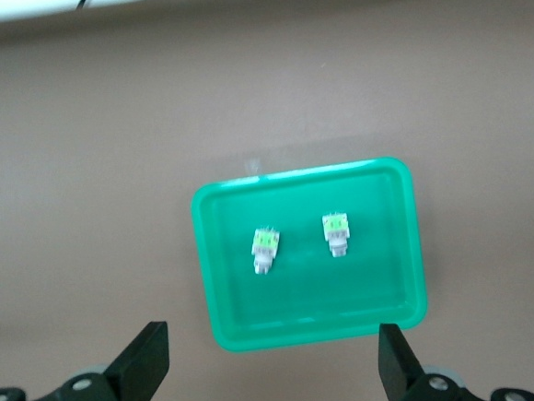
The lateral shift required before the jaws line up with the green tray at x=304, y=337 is 0.020m to the right.
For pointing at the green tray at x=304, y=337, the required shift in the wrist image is down.
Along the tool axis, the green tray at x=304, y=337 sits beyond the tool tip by 0.366m.
